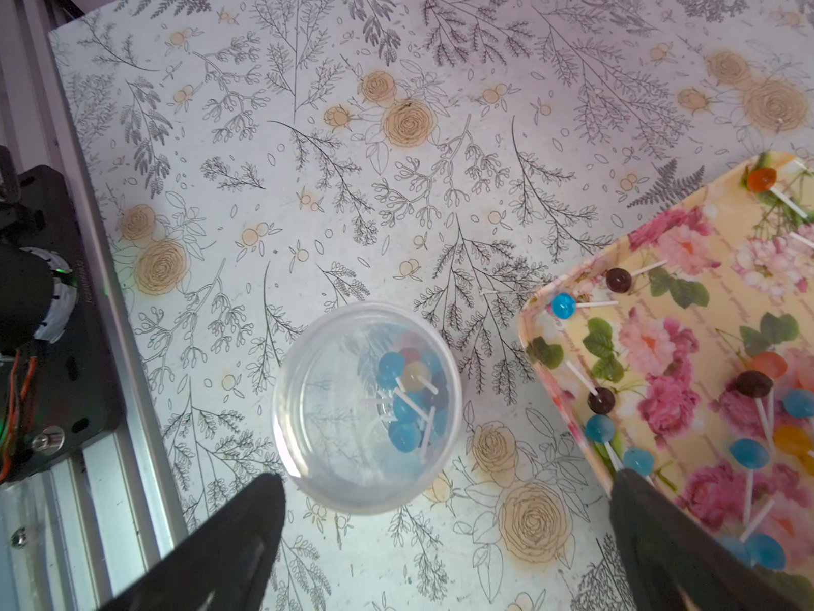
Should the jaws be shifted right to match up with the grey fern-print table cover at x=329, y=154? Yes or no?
no
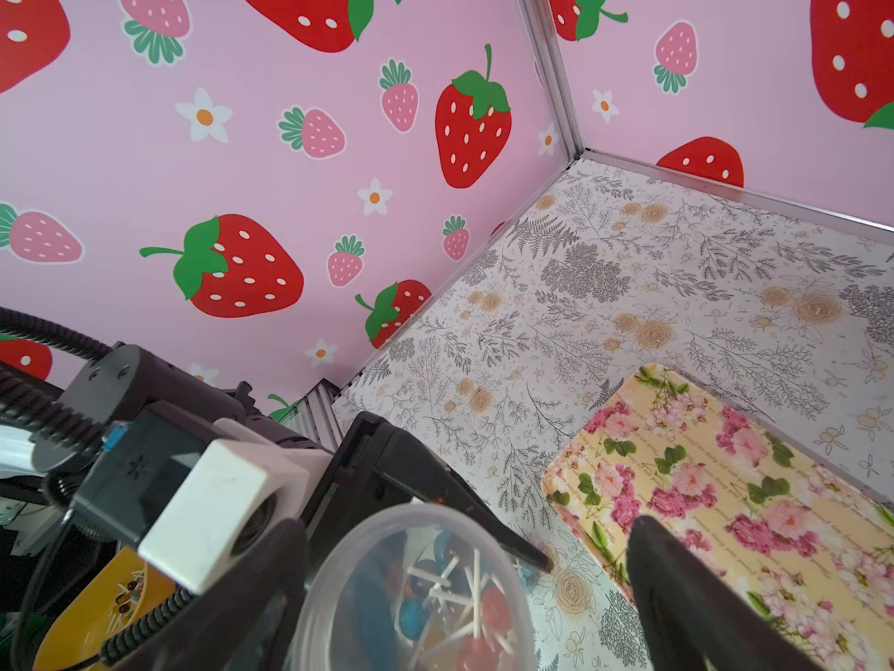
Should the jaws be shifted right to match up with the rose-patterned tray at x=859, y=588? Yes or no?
yes
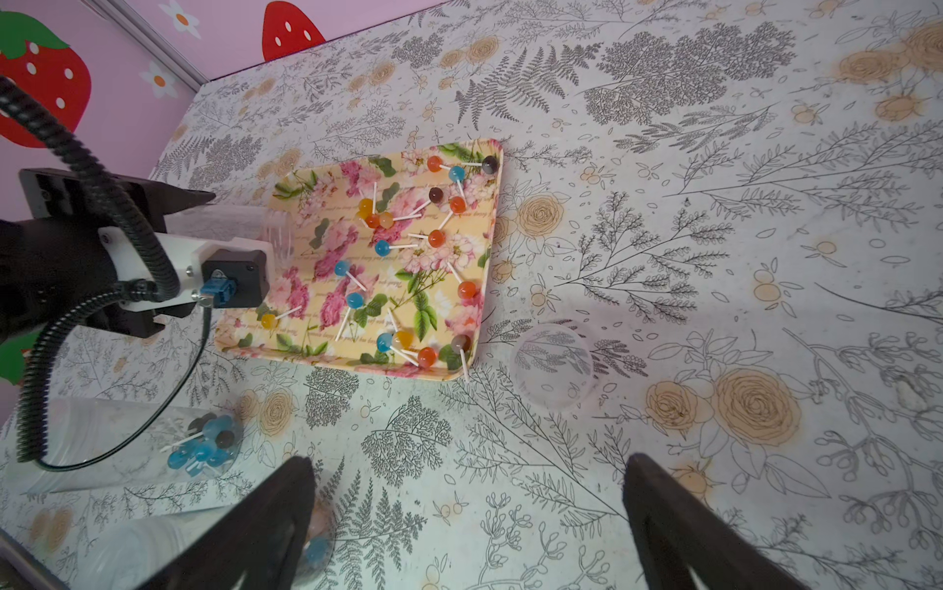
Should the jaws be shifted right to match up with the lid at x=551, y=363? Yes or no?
yes
